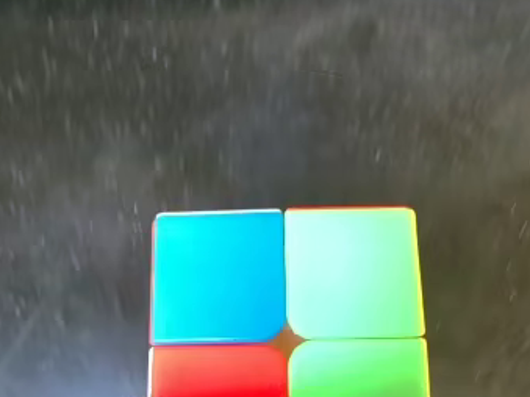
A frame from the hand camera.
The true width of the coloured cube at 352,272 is 2.3 cm.
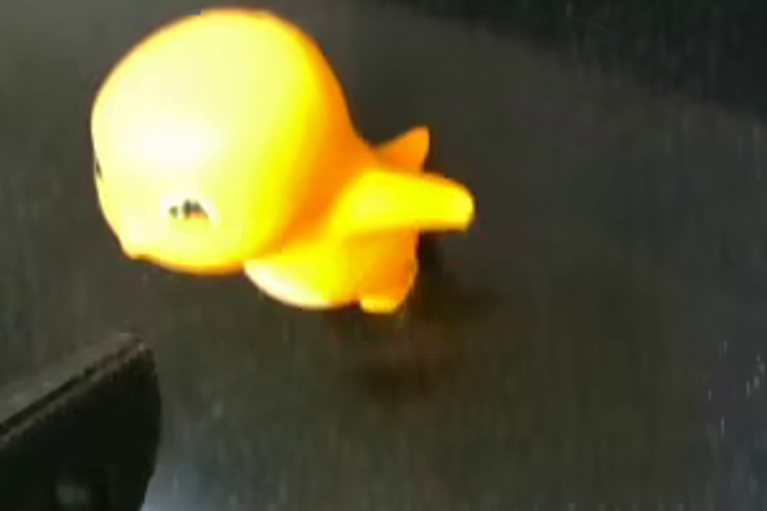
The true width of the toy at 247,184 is 6.1 cm.
